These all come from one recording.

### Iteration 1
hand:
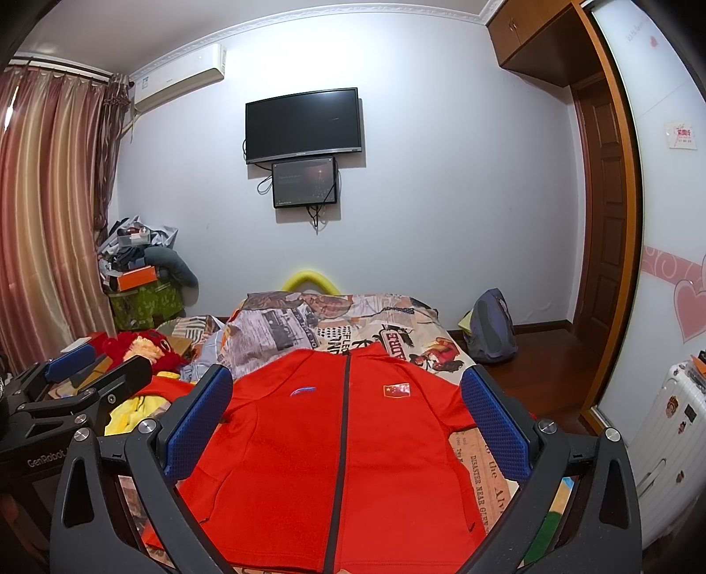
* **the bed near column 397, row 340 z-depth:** 3 ft
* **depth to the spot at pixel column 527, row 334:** 6 ft
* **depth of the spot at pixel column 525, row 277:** 5 ft

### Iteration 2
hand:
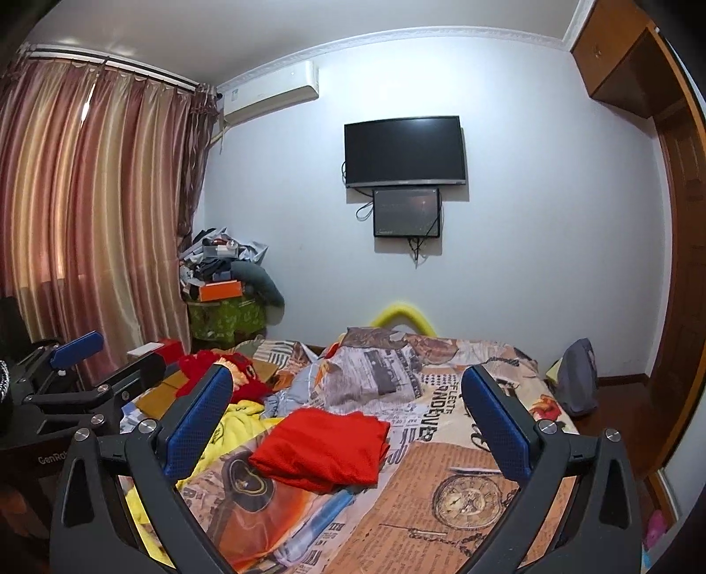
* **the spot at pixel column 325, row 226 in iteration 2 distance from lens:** 6 ft
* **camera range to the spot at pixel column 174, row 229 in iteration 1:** 6 ft
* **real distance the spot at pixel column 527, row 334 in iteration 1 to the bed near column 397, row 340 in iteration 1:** 5 ft
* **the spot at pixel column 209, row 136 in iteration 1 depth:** 5 ft
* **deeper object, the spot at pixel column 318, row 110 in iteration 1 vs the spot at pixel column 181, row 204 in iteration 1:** the spot at pixel column 181, row 204 in iteration 1
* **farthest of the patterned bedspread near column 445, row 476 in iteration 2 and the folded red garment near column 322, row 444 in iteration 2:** the folded red garment
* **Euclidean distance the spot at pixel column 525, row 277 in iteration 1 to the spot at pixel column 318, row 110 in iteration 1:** 6 ft
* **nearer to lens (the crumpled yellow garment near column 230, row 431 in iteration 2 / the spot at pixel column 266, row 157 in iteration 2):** the crumpled yellow garment near column 230, row 431 in iteration 2
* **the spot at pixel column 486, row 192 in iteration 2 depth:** 4 ft
